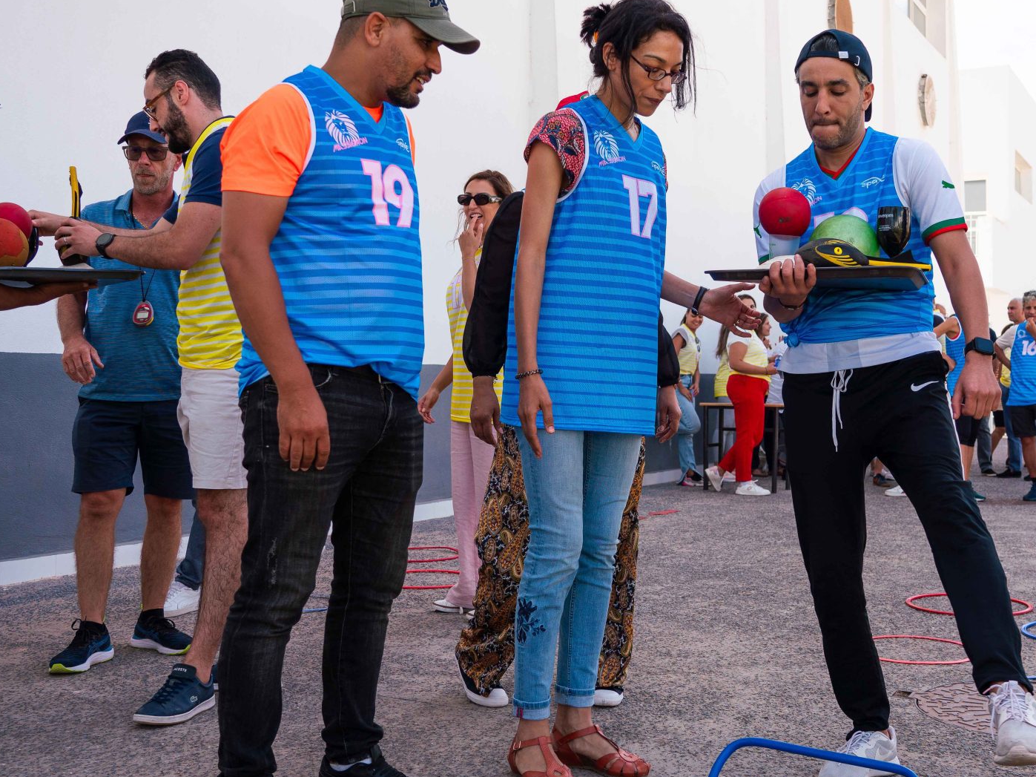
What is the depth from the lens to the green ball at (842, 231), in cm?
294.9
